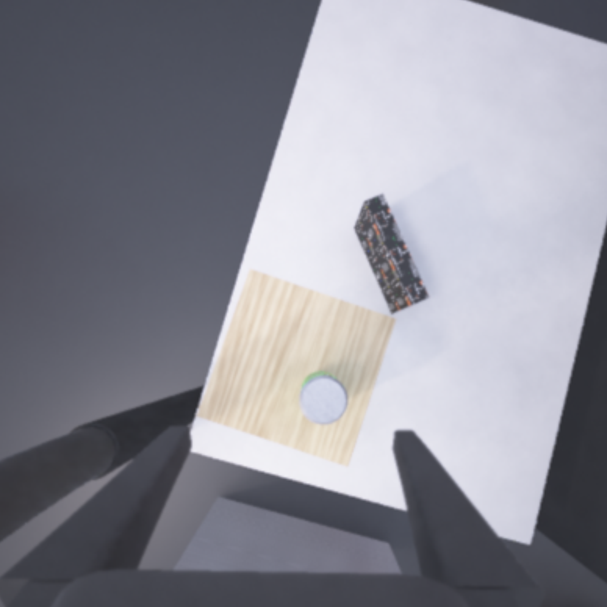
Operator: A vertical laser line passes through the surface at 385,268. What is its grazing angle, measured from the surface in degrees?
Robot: approximately 1 degree
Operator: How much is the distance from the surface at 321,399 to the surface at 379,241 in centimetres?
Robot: approximately 23.8 centimeters
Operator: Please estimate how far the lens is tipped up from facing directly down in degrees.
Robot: approximately 8 degrees
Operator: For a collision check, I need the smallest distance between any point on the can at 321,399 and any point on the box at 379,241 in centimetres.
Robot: approximately 14.4 centimeters
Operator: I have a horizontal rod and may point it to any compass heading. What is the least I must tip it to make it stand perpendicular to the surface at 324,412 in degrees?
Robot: approximately 89 degrees
